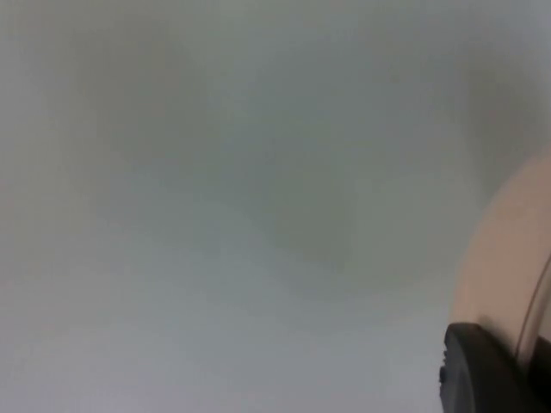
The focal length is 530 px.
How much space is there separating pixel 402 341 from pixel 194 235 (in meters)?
0.118

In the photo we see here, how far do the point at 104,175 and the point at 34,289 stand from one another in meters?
0.067

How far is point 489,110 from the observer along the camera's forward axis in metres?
0.258

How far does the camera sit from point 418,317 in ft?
0.882

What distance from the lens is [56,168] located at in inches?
10.04

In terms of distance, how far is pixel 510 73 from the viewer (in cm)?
25.6

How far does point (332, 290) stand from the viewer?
26.6cm

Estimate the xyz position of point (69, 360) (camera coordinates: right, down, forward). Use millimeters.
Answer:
(-105, 72, 267)

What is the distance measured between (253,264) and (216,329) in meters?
0.038

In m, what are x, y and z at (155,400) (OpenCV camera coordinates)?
(-0.063, 0.094, 0.271)

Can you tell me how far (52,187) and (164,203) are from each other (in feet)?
0.175

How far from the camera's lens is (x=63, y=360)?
267 millimetres

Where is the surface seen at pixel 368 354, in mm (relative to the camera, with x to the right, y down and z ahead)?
(46, 71, 270)

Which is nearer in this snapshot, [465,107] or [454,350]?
[454,350]

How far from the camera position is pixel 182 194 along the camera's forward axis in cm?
25.8

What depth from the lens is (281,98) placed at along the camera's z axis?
25.2 cm

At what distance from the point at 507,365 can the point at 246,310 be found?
0.591 ft

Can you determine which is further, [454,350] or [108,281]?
[108,281]

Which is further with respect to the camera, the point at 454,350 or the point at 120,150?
the point at 120,150

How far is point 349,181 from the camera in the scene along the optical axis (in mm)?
260

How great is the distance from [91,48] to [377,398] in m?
0.222
